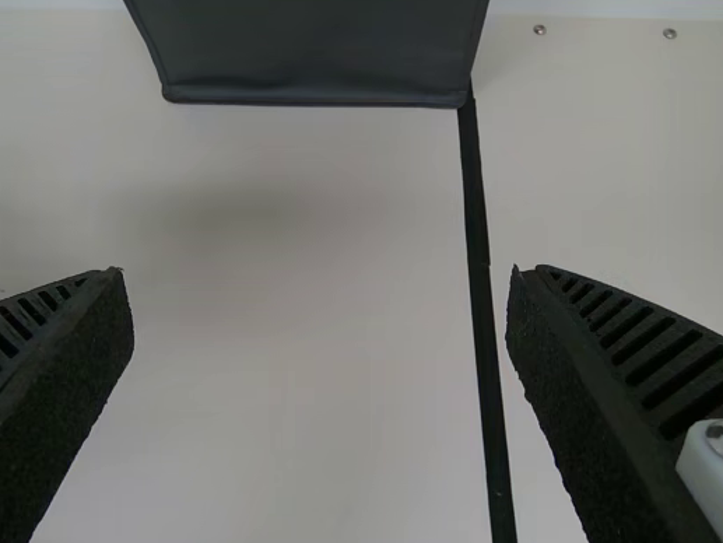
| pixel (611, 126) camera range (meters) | 0.527 |
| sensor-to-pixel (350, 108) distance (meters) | 0.531 |
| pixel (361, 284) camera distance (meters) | 0.462 |
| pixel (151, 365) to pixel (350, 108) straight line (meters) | 0.296 |
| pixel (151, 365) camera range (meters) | 0.435 |
